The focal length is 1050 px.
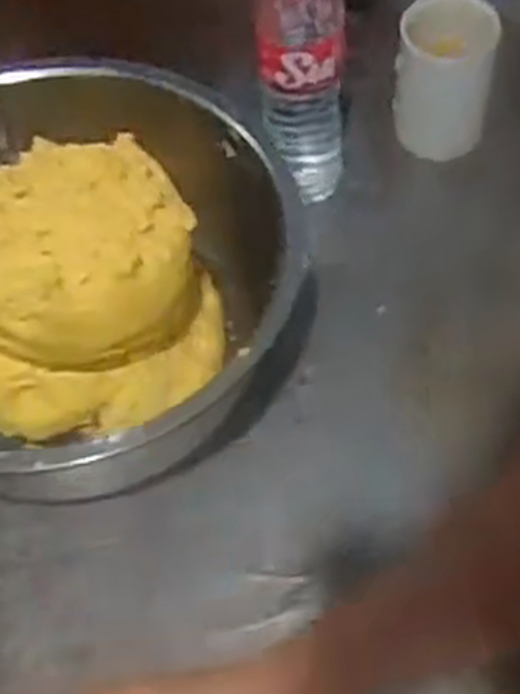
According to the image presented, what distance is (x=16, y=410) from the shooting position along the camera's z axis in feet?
2.46

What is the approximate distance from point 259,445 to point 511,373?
20.6 cm

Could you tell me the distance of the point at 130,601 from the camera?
0.71m

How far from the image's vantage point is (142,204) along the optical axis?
0.72 m

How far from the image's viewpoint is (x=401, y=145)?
2.986 ft

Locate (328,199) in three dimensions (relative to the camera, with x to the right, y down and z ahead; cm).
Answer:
(5.8, -12.1, 90.1)

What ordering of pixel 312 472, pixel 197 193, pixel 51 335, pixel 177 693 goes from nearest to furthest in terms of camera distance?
pixel 177 693
pixel 51 335
pixel 312 472
pixel 197 193

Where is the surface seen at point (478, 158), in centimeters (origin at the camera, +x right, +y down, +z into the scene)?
(19.5, -16.5, 95.9)

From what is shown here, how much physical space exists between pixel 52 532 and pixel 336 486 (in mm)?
208

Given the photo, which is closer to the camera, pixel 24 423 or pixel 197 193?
pixel 24 423

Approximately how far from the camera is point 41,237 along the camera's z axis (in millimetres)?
701

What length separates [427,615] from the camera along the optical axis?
436mm

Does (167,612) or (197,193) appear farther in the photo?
(197,193)

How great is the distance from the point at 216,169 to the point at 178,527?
0.948 ft

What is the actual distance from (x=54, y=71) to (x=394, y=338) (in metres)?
0.33

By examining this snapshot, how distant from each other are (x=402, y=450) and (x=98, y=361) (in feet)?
0.77

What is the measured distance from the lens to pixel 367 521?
74.7 centimetres

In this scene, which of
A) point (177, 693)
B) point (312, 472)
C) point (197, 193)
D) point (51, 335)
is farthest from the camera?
point (197, 193)

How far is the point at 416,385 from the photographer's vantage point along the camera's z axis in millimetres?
813

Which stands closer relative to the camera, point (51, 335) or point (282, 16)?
point (51, 335)

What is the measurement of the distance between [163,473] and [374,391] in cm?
17.6

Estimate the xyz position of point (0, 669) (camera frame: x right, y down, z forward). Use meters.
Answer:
(-0.173, 0.215, 0.685)

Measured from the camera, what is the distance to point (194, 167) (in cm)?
85.7
